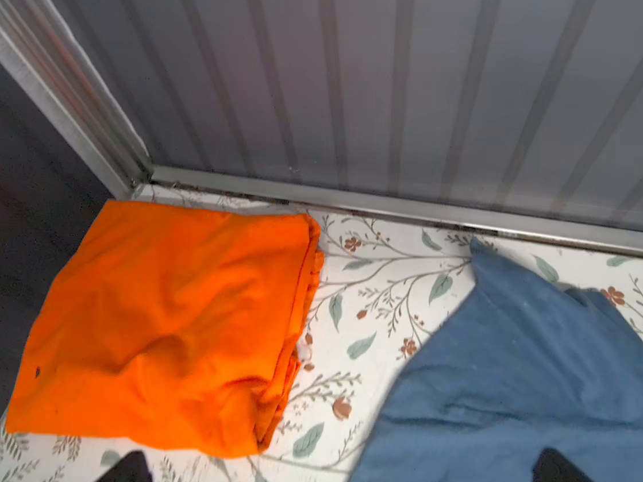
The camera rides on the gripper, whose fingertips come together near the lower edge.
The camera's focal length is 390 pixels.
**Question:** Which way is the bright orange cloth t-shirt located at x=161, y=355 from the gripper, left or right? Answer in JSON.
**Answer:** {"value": "left"}

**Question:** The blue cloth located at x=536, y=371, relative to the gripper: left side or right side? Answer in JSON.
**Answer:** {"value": "right"}

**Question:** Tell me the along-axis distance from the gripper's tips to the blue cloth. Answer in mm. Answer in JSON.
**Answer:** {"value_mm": 179}

